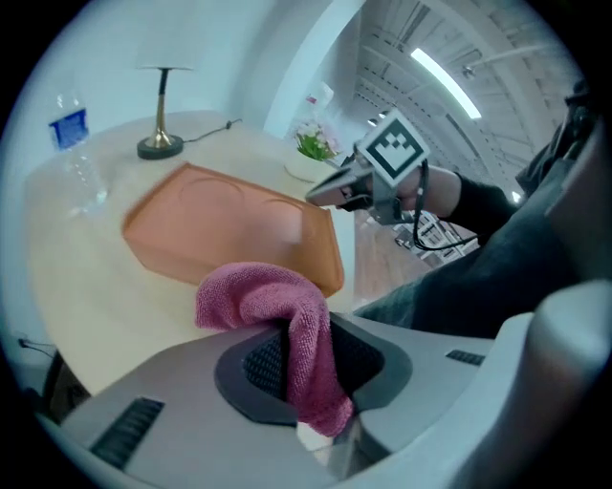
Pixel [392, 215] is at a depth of 8.1 inches.
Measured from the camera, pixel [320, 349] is 3.5 inches away.
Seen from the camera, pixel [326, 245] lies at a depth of 7.9 inches.
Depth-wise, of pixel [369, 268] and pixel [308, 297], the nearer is pixel [308, 297].
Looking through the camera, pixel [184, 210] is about 5.1 inches away.
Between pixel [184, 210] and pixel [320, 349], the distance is 7.4 inches.
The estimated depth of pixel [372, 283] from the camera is 61.9 inches.
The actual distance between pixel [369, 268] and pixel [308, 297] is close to 71.8 inches.
